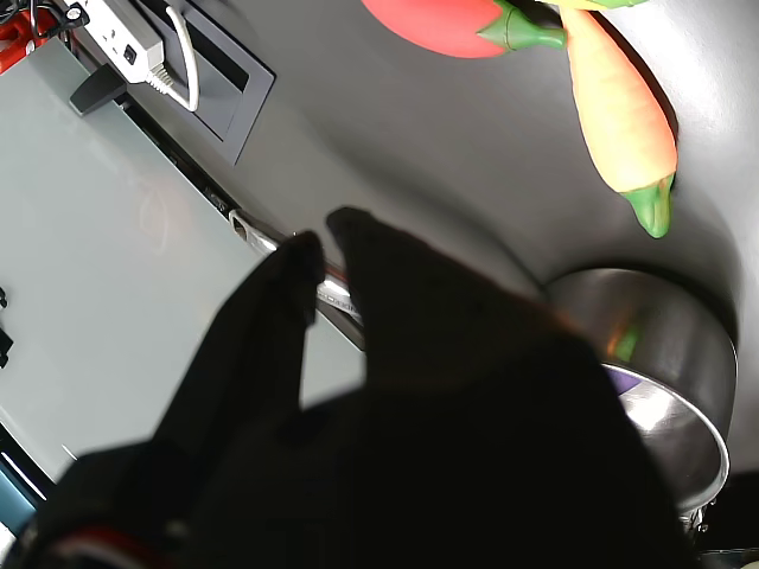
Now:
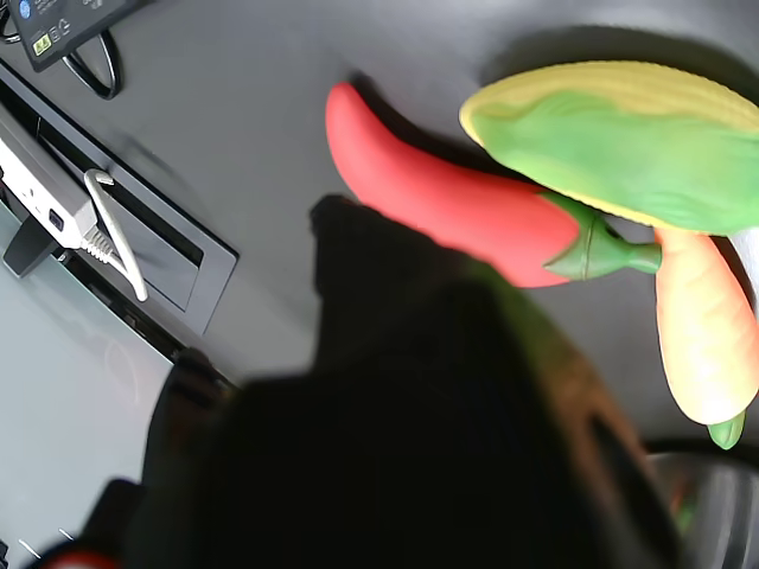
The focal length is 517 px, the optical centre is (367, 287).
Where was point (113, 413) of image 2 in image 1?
[141, 232]
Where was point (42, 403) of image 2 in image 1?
[79, 217]
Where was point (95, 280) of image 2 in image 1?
[148, 123]
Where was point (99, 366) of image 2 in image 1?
[137, 192]
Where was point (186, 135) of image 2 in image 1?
out of view
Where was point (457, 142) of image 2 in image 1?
out of view
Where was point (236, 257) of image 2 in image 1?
[274, 77]
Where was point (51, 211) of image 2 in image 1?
[127, 46]
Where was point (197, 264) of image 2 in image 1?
[241, 89]
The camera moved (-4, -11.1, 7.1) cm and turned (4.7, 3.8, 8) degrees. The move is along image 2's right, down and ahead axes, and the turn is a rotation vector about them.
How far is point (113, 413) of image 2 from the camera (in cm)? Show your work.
Match in image 1: (141, 232)
Lens distortion: too large to triangulate
Depth ≈ 46.1 cm
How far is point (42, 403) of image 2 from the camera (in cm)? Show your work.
Match in image 1: (79, 217)
Lens distortion: too large to triangulate
Depth ≈ 42.3 cm
